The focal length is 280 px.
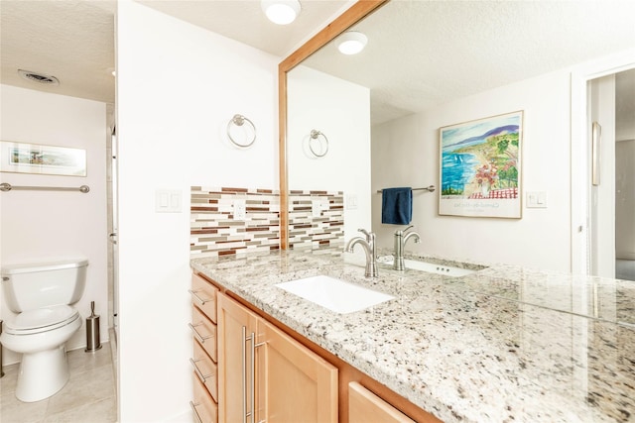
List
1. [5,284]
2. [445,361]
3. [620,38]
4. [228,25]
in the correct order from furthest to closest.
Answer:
[5,284] → [228,25] → [620,38] → [445,361]

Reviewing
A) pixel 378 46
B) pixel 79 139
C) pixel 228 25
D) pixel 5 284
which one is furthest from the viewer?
pixel 79 139

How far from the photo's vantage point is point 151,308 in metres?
1.41

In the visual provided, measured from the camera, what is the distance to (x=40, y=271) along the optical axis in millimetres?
1989

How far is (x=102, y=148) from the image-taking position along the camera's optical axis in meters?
2.40

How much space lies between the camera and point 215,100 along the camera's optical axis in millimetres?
1601

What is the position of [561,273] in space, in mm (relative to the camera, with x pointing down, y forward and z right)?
(169, 766, 657)

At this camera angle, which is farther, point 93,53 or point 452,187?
point 93,53

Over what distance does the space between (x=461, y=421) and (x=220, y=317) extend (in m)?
0.95

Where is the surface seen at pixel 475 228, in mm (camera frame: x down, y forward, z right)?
(53, 896, 500)

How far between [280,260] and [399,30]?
117 cm

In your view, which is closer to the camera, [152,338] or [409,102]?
[409,102]

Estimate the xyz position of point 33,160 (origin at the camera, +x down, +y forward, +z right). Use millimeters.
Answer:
(-380, 2133, -2135)

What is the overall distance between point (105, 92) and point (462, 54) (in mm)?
2533

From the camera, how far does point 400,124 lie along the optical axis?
111 centimetres

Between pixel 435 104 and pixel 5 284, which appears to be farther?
pixel 5 284

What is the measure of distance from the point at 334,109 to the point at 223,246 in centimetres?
98

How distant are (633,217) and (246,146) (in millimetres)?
1596

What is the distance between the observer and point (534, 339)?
1.93 ft

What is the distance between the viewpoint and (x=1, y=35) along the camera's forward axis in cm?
150

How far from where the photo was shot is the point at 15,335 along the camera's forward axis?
163 centimetres

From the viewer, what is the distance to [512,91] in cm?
80

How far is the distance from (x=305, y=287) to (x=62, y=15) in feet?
5.69
